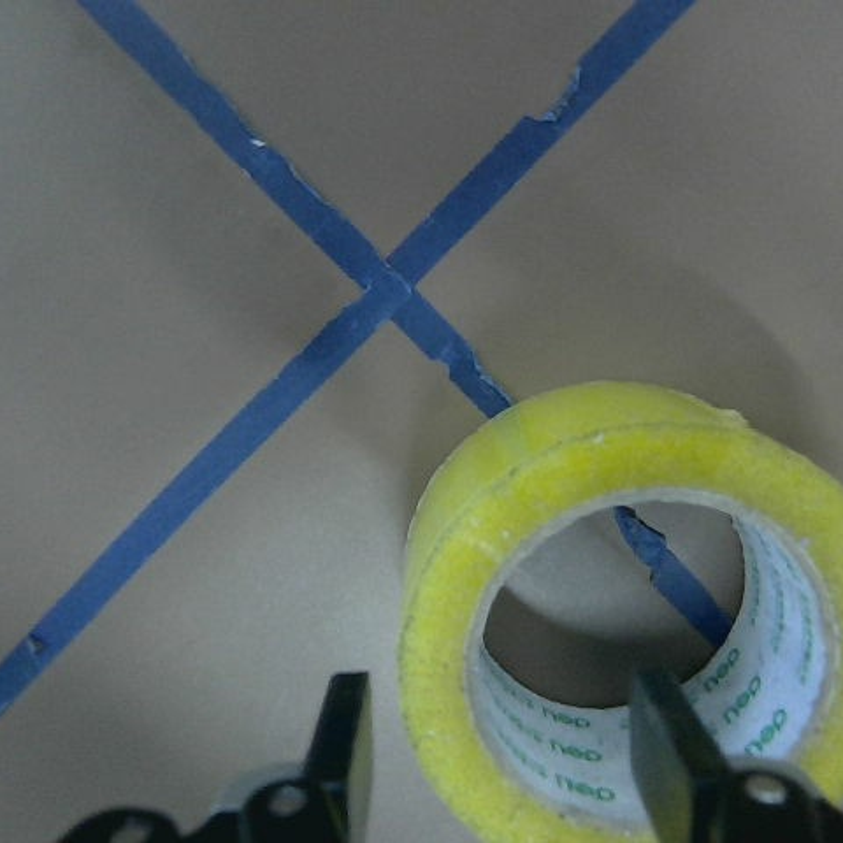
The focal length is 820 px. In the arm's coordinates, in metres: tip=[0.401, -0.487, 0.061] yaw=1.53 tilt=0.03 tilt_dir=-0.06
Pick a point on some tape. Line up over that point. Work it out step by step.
Tape: at (799, 685)
Where the gripper would land: (492, 667)
Offset right in the image ≈ 0.072 m
Offset up in the image ≈ -0.010 m
Image right, in the arm's axes = (cos(yaw), sin(yaw)) = (cos(1.53), sin(1.53)) = (0.041, 0.999)
Image up, in the arm's axes = (-sin(yaw), cos(yaw)) = (-0.999, 0.041)
Move = offset right · image right + offset up · image up = 0.072 · (0.041, 0.999) + (-0.010) · (-0.999, 0.041) = (0.013, 0.072) m
Goal = tip + move = (0.401, -0.487) + (0.013, 0.072) = (0.414, -0.415) m
Length of the move = √(0.013² + 0.072²) = 0.073 m
Already lined up (within 0.02 m)? 0.073 ≥ 0.02, so no
